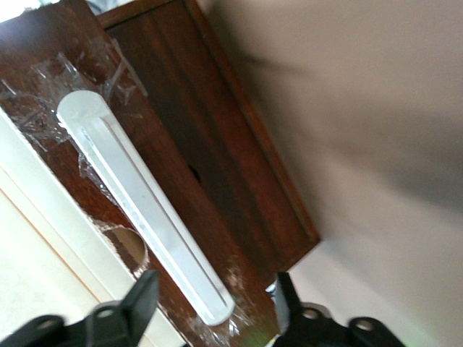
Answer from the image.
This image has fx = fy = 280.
Input: Forward gap along the approach axis between gripper tips and the white handle?
Output: 38 mm
Input: What left-right shift would put the TCP in line with the white handle?
Output: Left: 52 mm
Input: Does pointing the jaws straight at the white handle require an upward or a downward shift in the gripper camera image?
Output: Up
